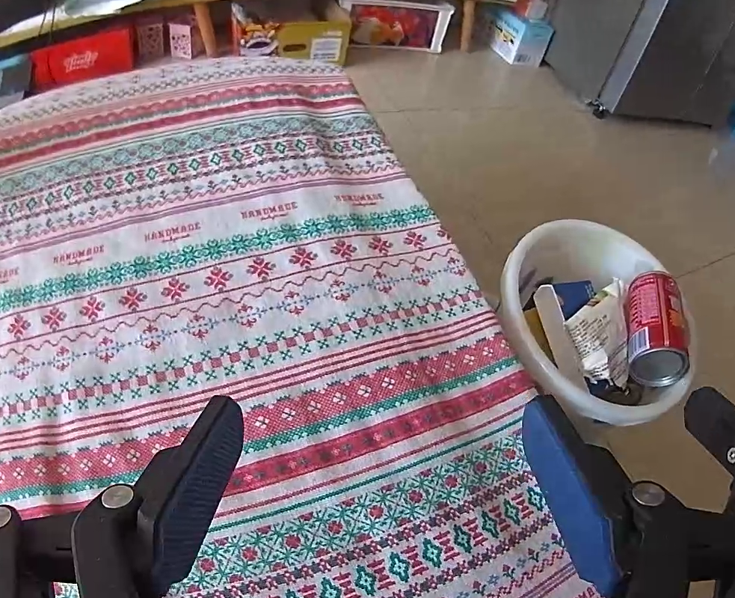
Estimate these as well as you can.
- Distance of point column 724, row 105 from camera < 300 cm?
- yes
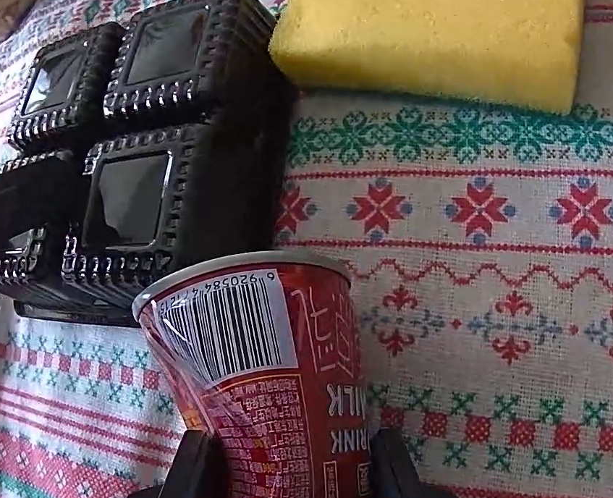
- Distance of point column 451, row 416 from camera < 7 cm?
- no
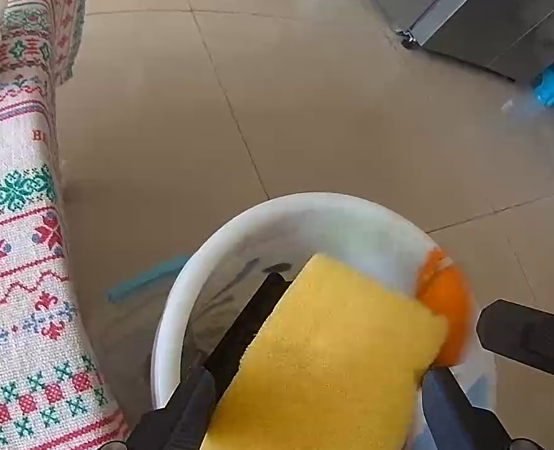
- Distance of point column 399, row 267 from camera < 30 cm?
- yes
